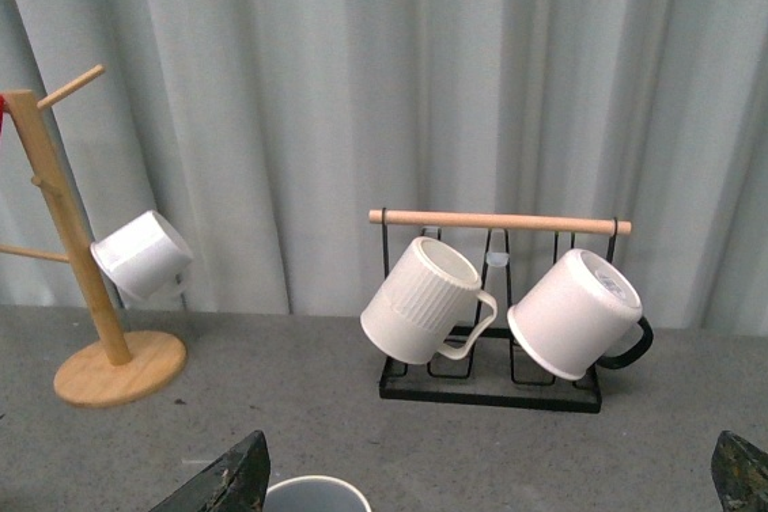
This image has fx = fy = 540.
(1) After a 22 cm push forward along its pointing axis, is the end effector still shy of the mug near (430, 287)? (Y/N)
Solution: Y
(2) Should you shift left or right to be lined up with the mug near (430, 287)?
Solution: Looks like left.
